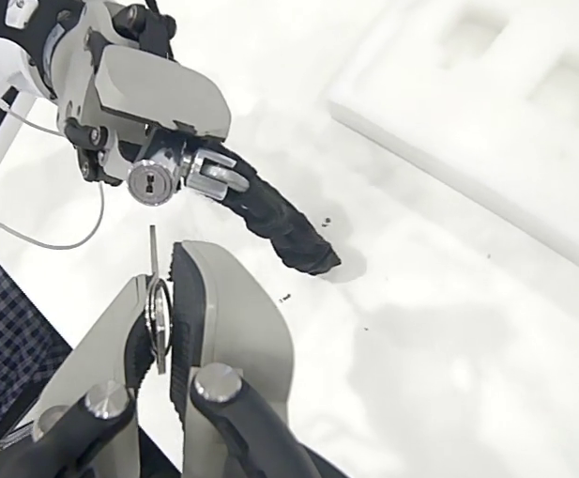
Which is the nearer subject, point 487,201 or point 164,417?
point 487,201

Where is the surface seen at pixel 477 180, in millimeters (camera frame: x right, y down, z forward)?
(139, -44, 383)

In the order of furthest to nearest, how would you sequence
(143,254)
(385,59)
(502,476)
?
(143,254), (385,59), (502,476)

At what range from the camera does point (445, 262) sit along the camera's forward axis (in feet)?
1.357

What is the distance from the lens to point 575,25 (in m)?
0.392

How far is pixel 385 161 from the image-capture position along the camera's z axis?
44.6 centimetres

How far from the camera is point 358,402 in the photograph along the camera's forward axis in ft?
1.331

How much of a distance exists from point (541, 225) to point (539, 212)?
0.012 metres

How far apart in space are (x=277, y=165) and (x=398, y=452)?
0.948 feet

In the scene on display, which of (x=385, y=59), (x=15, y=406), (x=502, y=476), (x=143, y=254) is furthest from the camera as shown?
(x=15, y=406)

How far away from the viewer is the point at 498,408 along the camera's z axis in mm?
378

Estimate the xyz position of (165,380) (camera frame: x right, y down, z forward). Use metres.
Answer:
(-0.133, 0.153, 0.460)

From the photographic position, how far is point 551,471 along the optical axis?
35.9 cm

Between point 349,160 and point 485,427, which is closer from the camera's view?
point 485,427

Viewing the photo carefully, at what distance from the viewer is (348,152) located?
1.505 ft

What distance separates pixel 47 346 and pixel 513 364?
0.632 meters

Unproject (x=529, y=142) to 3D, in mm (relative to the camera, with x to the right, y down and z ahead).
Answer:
(176, -72, 384)

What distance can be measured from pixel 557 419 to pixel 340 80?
12.71 inches

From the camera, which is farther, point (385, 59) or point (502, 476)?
point (385, 59)

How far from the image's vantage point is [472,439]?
1.237 feet

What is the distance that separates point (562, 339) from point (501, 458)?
0.102 m

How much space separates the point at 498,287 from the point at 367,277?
102 millimetres

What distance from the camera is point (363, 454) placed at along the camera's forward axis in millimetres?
396
